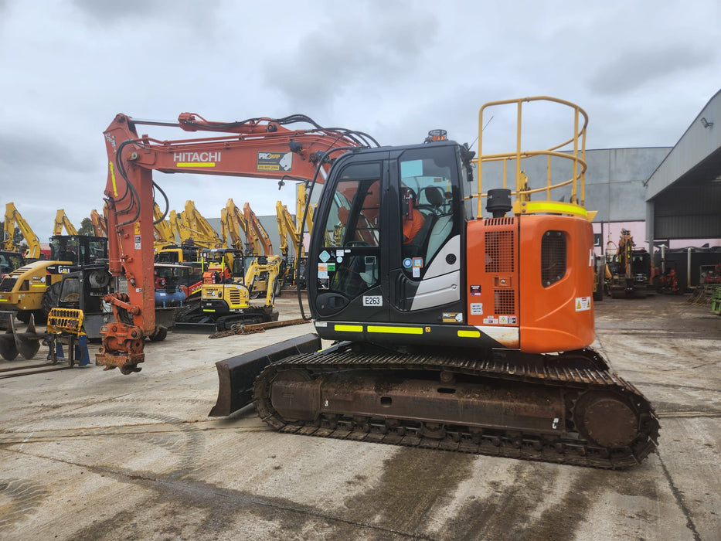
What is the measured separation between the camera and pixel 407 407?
4305 millimetres

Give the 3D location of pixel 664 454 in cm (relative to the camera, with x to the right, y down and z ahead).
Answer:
(271, 164, 411)

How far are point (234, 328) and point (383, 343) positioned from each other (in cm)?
872

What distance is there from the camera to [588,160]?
1316 inches

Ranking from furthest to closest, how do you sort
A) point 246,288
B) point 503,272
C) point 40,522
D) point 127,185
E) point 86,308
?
point 246,288, point 86,308, point 127,185, point 503,272, point 40,522

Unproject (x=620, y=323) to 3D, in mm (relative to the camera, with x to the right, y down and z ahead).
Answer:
(7715, 1568, 13680)

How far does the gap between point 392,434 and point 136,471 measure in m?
2.24

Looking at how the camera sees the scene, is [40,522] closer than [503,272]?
Yes

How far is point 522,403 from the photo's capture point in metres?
3.96

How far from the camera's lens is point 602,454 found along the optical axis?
12.7 ft

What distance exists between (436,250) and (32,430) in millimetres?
4608

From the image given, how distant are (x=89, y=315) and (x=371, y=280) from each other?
29.0ft

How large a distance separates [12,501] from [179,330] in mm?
10212

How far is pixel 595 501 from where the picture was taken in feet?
10.8

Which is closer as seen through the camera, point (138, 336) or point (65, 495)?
point (65, 495)

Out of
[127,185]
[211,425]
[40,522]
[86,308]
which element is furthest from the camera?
[86,308]

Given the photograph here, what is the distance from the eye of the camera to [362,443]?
4.40m

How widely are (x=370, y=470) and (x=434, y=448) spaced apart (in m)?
0.71

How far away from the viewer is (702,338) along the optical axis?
420 inches

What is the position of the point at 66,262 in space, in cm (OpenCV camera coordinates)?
(-934, -26, 1468)

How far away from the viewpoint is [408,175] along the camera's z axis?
4.27 m

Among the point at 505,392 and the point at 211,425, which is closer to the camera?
the point at 505,392

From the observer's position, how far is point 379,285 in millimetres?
4340
